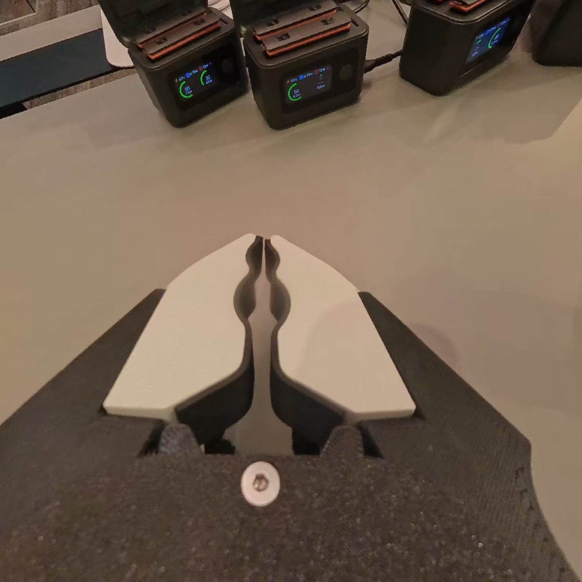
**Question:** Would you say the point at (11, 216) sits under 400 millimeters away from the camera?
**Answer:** yes

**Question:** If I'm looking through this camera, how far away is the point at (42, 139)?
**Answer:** 250 millimeters

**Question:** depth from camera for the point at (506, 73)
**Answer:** 234 millimeters

